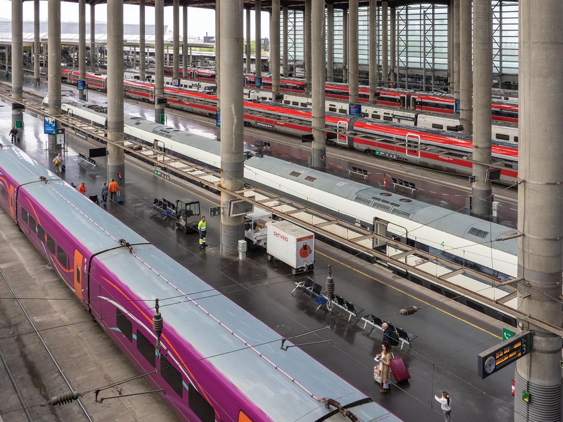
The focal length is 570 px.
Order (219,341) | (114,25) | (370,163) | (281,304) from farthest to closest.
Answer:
1. (370,163)
2. (114,25)
3. (281,304)
4. (219,341)

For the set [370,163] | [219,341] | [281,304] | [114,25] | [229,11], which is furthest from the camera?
[370,163]

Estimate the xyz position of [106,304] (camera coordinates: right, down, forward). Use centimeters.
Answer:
(-566, 302, 1851)

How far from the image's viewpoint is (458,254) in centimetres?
2368

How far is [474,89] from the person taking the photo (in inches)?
1372

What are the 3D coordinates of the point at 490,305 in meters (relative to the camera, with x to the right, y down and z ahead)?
(5.31, 2.40, 14.31)

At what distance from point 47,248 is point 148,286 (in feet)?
33.4

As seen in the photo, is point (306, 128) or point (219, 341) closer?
point (219, 341)

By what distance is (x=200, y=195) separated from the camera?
39.5 m

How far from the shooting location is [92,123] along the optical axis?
6004 cm

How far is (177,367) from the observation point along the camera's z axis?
564 inches

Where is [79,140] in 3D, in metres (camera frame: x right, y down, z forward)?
(-21.05, -7.38, 59.66)

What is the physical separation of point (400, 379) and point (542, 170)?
24.8 feet

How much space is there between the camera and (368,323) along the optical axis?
21.3 meters

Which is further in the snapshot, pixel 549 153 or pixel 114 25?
pixel 114 25

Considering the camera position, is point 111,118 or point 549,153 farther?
point 111,118

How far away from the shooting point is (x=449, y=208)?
36.6 m

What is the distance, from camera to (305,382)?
12.0 m

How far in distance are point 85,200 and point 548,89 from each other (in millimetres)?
19544

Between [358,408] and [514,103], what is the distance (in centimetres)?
5412

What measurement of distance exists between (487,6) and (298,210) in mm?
19258

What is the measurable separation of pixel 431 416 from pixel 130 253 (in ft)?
35.6

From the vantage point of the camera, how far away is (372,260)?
27.9 meters
